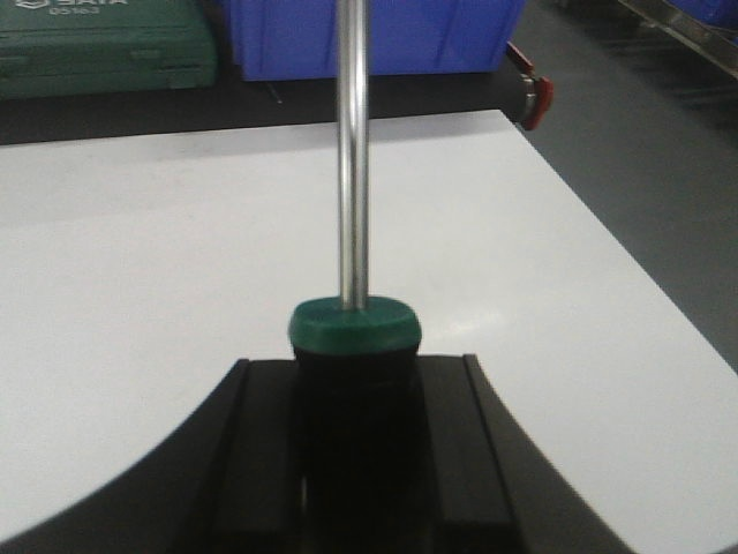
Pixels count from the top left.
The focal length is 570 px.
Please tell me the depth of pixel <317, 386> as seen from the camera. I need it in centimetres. That's 10.6 centimetres.
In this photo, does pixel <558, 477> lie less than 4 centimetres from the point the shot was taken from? No
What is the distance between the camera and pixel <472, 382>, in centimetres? 10.0 centimetres.
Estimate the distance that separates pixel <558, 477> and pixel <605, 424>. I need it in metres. My estimate is 0.553 metres.
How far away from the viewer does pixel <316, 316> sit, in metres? It's roughly 0.111 metres from the lens.
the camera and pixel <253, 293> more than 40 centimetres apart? Yes
